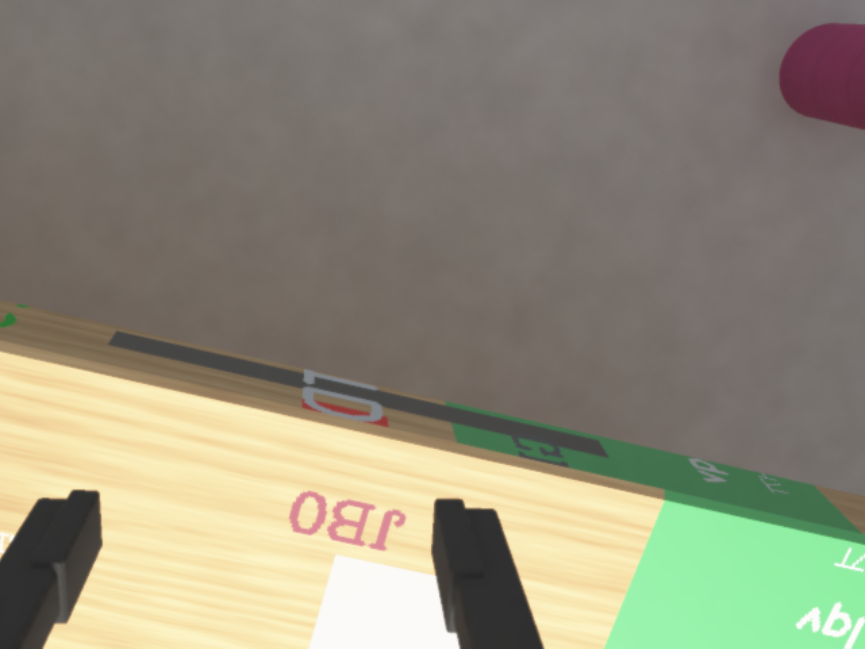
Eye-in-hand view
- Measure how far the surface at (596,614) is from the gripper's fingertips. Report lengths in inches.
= 4.5
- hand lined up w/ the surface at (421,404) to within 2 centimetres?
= no
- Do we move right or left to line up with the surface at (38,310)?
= left
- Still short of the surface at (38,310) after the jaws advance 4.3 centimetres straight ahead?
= yes
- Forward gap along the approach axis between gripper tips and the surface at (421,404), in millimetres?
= 76
